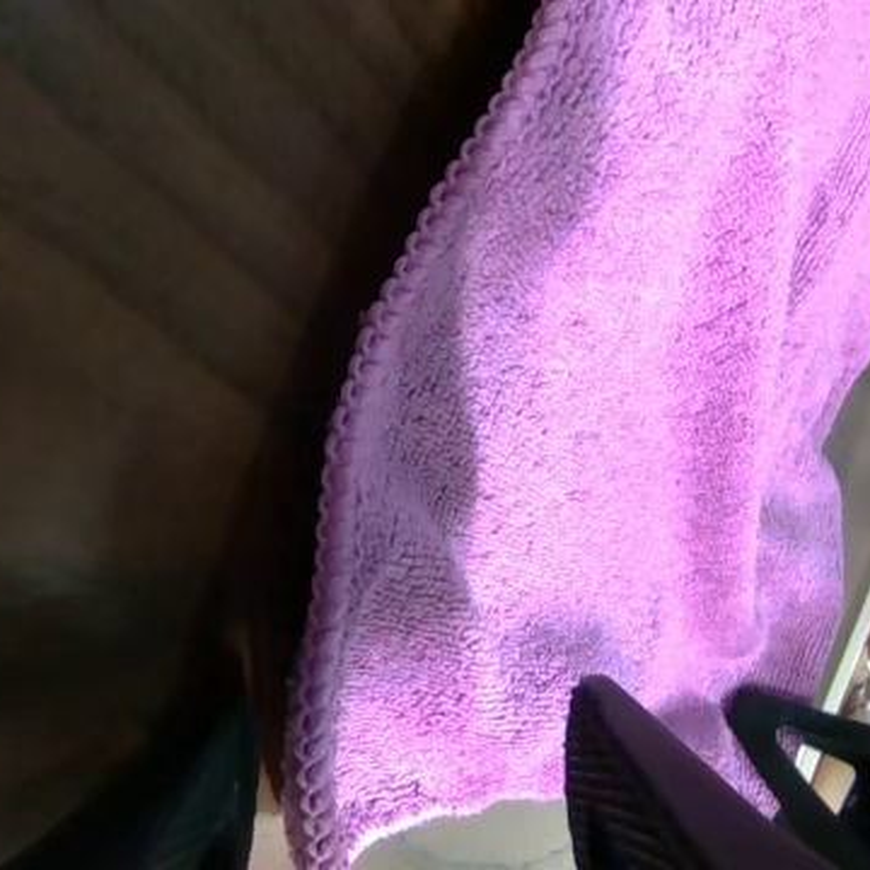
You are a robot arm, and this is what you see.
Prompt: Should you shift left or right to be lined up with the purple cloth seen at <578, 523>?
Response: right

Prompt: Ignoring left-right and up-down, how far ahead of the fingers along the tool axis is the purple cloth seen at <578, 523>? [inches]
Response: 1.9

